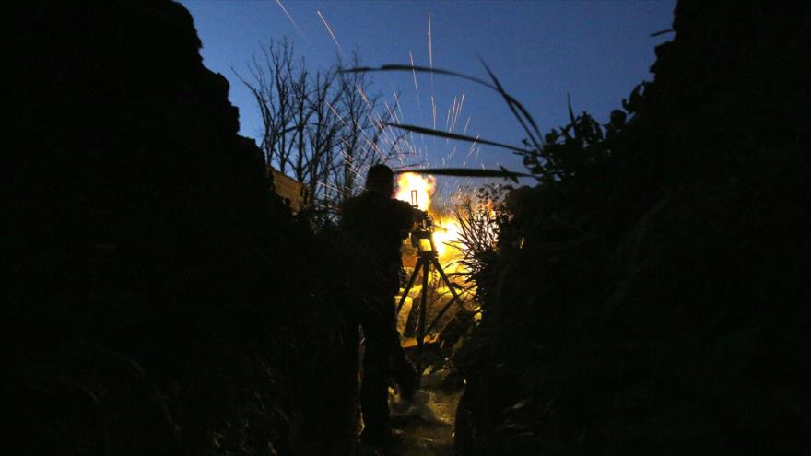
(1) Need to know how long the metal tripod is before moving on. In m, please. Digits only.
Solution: 1.08
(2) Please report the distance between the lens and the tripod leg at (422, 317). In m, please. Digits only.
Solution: 4.11
